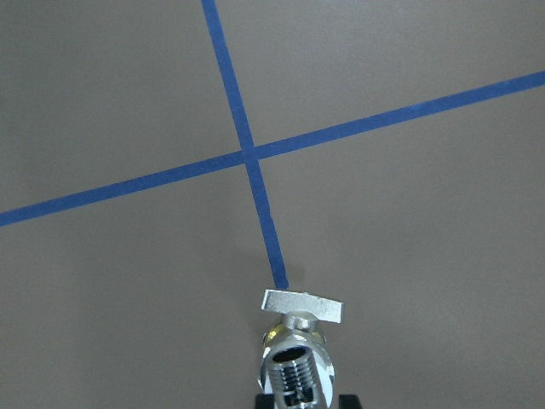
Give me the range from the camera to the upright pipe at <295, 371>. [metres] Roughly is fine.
Estimated at 0.19 m.
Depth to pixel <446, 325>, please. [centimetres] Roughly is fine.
About 28 cm.
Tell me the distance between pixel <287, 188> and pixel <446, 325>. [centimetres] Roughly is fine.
It comes to 15 cm.
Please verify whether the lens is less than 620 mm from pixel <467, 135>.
yes
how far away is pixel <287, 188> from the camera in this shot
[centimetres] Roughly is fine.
29 cm from the camera.
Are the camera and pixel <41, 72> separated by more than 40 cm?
no
